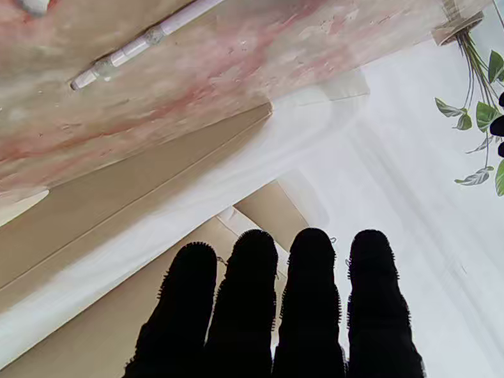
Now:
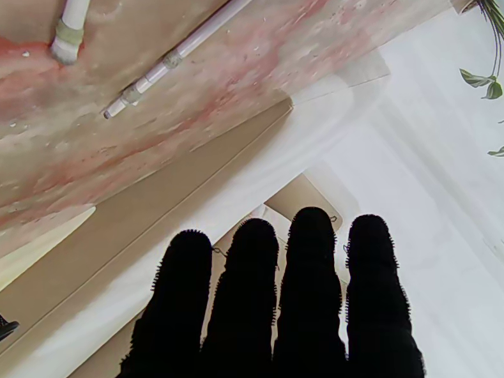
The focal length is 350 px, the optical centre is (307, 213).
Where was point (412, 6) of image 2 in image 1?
[398, 29]
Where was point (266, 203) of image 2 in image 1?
[235, 205]
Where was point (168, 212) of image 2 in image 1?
[130, 205]
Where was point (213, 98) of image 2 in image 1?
[191, 88]
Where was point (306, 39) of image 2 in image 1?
[294, 42]
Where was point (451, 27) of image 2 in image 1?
[430, 57]
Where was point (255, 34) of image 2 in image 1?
[244, 26]
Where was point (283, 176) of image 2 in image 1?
[255, 180]
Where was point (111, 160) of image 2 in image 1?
[72, 140]
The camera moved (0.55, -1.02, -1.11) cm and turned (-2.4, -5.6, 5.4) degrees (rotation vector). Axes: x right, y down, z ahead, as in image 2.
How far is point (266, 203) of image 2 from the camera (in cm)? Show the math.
In image 1: (235, 205)
Lens distortion: small
With the camera's turn undone = (235, 205) rotated by (2.4, 5.6, -5.4) degrees = (269, 196)
Parallax in y = 196 - 203 = -7 px, too small to triangulate
Estimated depth ~ 59.8 cm
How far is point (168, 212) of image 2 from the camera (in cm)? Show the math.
In image 1: (130, 205)
Lens distortion: small
With the camera's turn undone = (130, 205) rotated by (2.4, 5.6, -5.4) degrees = (170, 205)
Parallax in y = 205 - 212 = -7 px, too small to triangulate
Estimated depth ~ 51.8 cm
